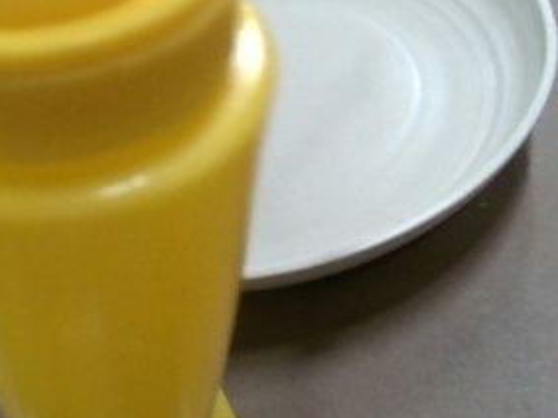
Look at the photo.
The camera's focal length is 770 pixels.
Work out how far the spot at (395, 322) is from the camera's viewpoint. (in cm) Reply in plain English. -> Measured from the camera, the spot at (395, 322) is 20.8 centimetres away.
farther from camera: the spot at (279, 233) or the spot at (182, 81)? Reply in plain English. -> Comparing how far the spot at (279, 233) and the spot at (182, 81) are from the camera, the farther is the spot at (279, 233).
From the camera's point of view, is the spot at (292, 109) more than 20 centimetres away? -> yes
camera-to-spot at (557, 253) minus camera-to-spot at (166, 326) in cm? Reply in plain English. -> The distance from the camera to the spot at (557, 253) exceeds that to the spot at (166, 326) by 13.3 centimetres.
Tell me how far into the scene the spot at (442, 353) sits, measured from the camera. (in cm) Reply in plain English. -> In this image, the depth of the spot at (442, 353) is roughly 20.1 centimetres.
